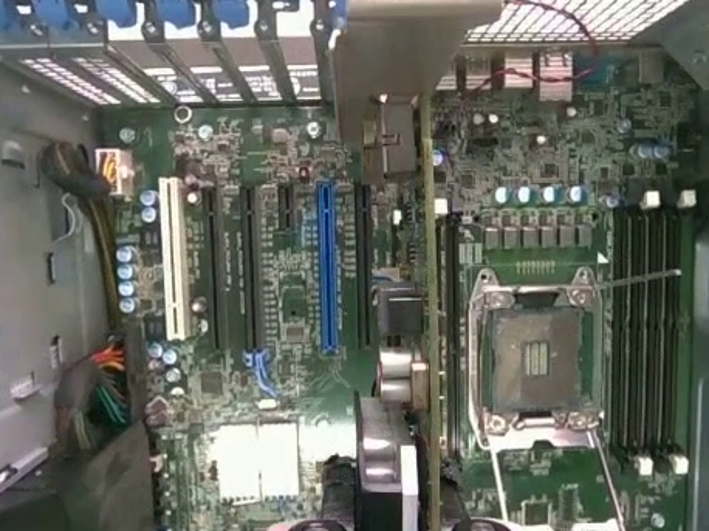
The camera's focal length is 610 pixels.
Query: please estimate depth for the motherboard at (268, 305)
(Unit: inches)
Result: The depth is 13.2 inches.
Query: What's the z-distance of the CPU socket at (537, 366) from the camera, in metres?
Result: Roughly 0.339 metres.
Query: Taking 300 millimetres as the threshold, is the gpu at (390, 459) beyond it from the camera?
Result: Nope
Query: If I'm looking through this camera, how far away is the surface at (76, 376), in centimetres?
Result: Depth: 27.6 centimetres.
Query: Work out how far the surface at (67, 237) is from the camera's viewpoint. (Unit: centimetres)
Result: About 29.3 centimetres.
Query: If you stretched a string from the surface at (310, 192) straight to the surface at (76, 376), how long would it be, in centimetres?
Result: About 14.9 centimetres apart.
